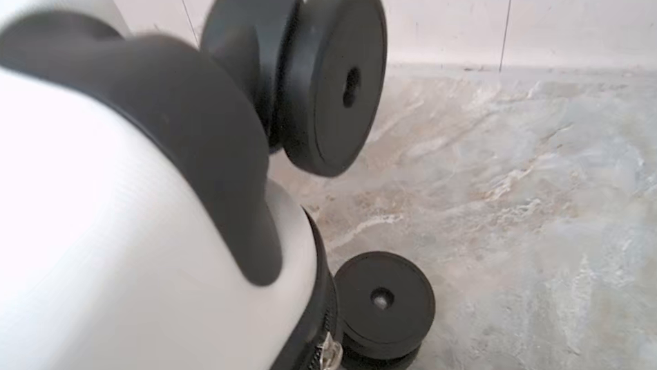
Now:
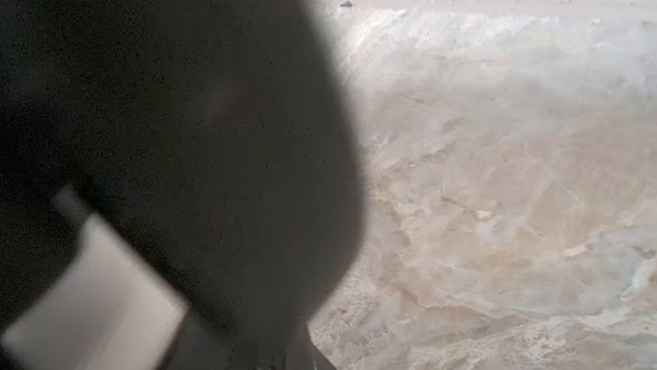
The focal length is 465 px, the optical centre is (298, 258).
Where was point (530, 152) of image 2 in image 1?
hidden
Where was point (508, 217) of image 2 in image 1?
hidden
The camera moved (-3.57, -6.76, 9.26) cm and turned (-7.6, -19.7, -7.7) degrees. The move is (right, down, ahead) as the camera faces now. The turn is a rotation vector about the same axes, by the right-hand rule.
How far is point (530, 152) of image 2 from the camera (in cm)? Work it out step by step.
Same point in image 1: hidden, so can't triangulate
Depth by eye ≈ 29.9 cm
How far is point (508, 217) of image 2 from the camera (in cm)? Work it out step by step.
Same point in image 1: hidden, so can't triangulate
Depth by eye ≈ 28.1 cm
